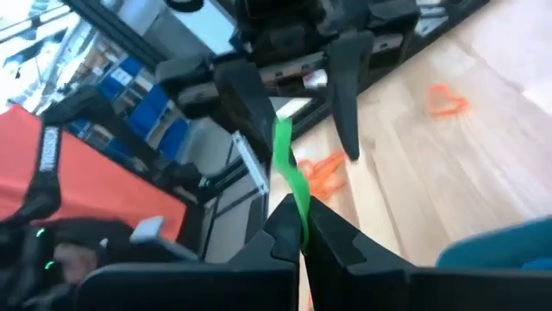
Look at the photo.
Operator: Going by depth from the camera, is the spot at (380, 26) the nearer one relative to the spot at (389, 145)?
A. Yes B. No
Robot: A
Operator: Let me know the depth of the spot at (160, 55).
A. 52.9 cm B. 25.4 cm C. 110.1 cm D. 12.2 cm
Robot: A
Operator: Depth reading at the spot at (467, 207)?
A. 46.6 cm B. 29.3 cm
Robot: B
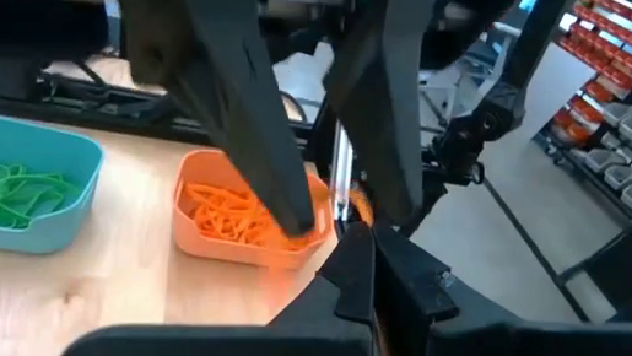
Operator: Going by depth from the camera, is the green basket at (10, 189) the nearer one relative to the spot at (101, 86)?
A. No B. Yes
Robot: B
Operator: Let me know the depth of the spot at (252, 66).
A. 5.8 cm B. 3.3 cm C. 1.8 cm D. 10.3 cm
Robot: D
Operator: Depth reading at the spot at (625, 158)?
A. 571.4 cm B. 284.2 cm
Robot: B
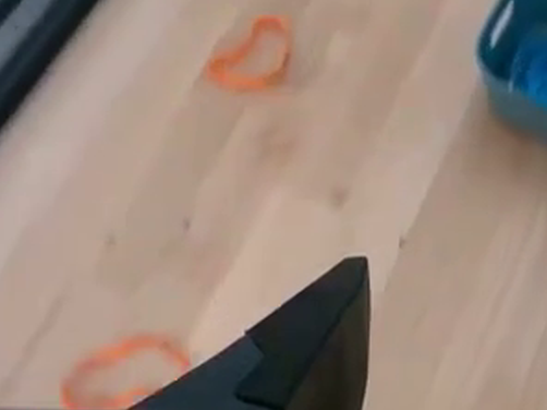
Operator: Going by depth from the camera, is the spot at (339, 397) the nearer one relative to the spot at (191, 8)?
A. No B. Yes
Robot: B
Operator: Let me know the depth of the spot at (43, 401).
A. 8.7 cm B. 18.3 cm C. 38.8 cm D. 4.1 cm
Robot: C
Operator: Depth reading at the spot at (69, 373)?
A. 39.0 cm B. 66.5 cm
Robot: A
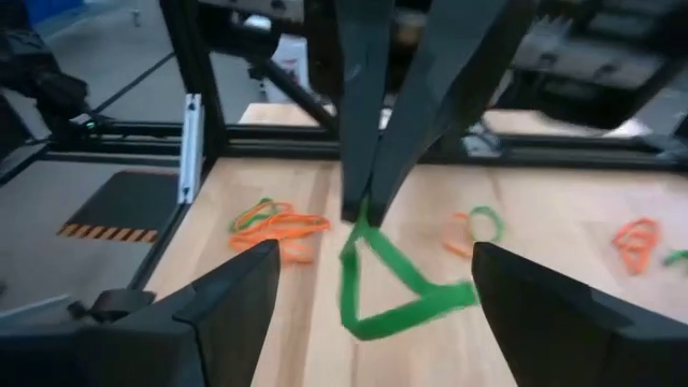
Operator: Going by depth from the camera, is the spot at (611, 22) the nearer one relative to the spot at (661, 160)?
A. No B. Yes
Robot: B
Operator: Let me know the depth of the spot at (256, 96).
A. 488.9 cm B. 249.0 cm C. 126.8 cm
Robot: B
Operator: Depth reading at the spot at (128, 54)?
A. 299.9 cm B. 149.1 cm C. 211.5 cm D. 425.4 cm
Robot: A
